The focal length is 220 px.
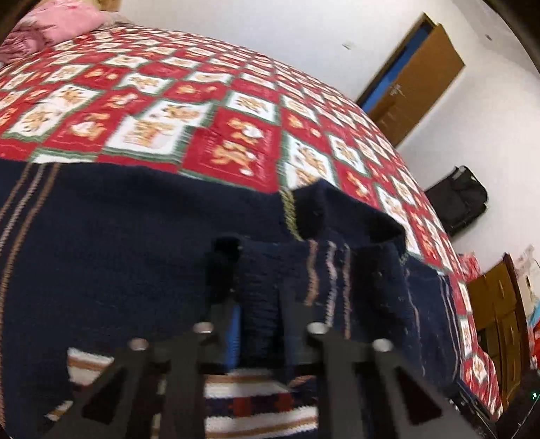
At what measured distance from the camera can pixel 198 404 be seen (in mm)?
40

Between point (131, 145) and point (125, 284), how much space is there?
0.12 m

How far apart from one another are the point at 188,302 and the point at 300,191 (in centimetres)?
11.2

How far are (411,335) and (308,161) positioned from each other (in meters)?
0.21

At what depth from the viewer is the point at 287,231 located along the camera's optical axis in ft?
0.49

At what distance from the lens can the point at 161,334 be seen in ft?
0.26

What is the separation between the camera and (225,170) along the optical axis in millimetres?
176

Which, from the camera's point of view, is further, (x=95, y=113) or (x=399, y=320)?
(x=95, y=113)

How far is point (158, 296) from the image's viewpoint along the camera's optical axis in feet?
0.29

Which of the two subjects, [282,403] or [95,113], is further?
[95,113]

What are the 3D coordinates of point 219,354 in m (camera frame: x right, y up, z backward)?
(-0.017, -0.046, -0.062)

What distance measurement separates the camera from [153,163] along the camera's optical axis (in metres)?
0.15

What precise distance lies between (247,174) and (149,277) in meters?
0.12

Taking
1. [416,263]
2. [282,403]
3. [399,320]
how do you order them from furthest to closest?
[416,263], [399,320], [282,403]

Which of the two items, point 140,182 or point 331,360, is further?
point 140,182

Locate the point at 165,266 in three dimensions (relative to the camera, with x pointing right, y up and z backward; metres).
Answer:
(-0.053, -0.023, -0.098)

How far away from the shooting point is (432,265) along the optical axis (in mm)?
270

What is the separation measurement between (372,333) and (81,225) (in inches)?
7.53

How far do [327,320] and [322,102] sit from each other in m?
0.56

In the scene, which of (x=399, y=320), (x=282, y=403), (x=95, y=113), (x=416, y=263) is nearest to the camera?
(x=282, y=403)

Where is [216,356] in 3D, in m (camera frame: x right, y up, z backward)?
(-0.018, -0.047, -0.061)

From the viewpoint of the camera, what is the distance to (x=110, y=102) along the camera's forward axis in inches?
6.70

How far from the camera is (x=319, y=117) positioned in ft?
1.30
